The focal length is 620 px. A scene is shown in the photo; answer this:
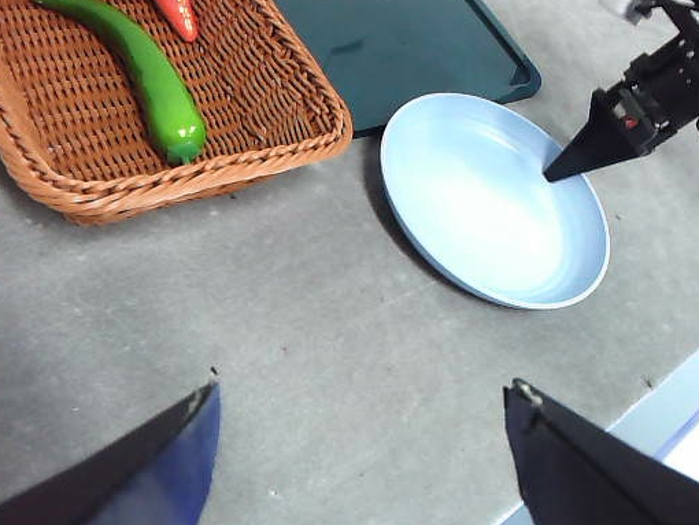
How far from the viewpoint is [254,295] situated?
373 mm

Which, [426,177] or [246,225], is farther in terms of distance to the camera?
[426,177]

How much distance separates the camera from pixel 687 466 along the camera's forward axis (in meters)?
0.432

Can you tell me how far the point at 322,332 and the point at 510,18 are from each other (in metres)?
0.458

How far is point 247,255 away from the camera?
386 millimetres

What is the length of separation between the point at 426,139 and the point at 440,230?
8.6 cm

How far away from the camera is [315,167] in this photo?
1.468 feet

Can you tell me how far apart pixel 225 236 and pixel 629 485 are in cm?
32.7

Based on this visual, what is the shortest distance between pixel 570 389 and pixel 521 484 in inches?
13.16

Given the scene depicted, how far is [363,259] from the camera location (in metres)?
0.420

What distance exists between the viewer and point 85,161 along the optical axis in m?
0.366

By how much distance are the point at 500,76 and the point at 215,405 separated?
0.541m

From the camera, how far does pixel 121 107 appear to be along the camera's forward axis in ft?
1.295

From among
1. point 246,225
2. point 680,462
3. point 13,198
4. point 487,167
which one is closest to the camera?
point 13,198

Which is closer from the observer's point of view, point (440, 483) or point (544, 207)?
point (440, 483)

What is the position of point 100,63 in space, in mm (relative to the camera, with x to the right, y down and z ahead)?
(-159, -127, 407)

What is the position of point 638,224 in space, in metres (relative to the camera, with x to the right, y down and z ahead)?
(0.262, -0.035, 0.561)

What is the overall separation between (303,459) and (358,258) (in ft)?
0.466

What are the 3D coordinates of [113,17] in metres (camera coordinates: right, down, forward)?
(-0.149, -0.155, 0.403)

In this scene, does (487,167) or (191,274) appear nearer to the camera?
(191,274)

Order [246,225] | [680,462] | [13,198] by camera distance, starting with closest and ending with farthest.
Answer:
1. [13,198]
2. [246,225]
3. [680,462]

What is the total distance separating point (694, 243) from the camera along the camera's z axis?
22.76 inches

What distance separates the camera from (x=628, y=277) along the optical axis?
516 mm
